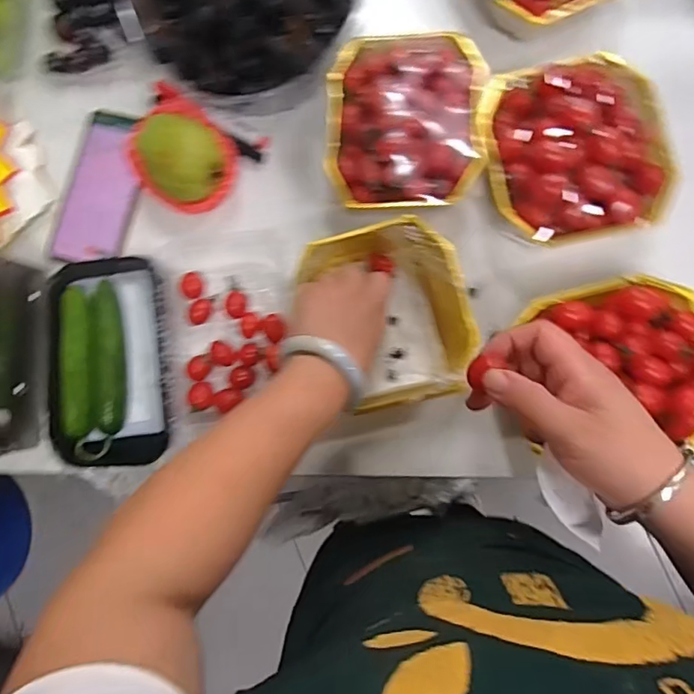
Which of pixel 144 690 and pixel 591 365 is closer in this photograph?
pixel 144 690

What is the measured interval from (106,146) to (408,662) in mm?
523

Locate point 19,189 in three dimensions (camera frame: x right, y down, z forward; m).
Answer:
(-0.338, -0.162, 0.509)

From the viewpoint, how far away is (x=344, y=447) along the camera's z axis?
0.48 meters

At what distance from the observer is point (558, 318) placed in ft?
1.47

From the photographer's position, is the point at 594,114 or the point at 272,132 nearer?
the point at 594,114

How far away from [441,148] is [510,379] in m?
0.23

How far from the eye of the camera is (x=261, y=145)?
0.51 m

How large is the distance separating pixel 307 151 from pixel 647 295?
1.061 feet

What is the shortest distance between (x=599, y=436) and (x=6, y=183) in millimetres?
564

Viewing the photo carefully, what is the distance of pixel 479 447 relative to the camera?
49.5 centimetres

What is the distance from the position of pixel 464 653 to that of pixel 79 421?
0.40 m

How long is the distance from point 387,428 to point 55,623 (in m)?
0.30

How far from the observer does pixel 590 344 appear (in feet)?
1.43

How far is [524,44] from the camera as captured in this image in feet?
1.70

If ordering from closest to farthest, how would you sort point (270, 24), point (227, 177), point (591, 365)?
point (591, 365), point (270, 24), point (227, 177)

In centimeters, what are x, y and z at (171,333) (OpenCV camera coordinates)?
(-16.7, -1.3, 48.3)

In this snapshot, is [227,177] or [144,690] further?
[227,177]

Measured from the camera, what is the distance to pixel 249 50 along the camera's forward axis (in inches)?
17.78

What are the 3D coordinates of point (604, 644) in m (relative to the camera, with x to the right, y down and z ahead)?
(0.098, 0.114, 0.214)

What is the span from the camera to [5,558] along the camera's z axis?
119.2 cm

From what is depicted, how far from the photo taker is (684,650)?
8.58 inches

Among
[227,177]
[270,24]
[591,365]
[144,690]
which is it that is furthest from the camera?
[227,177]
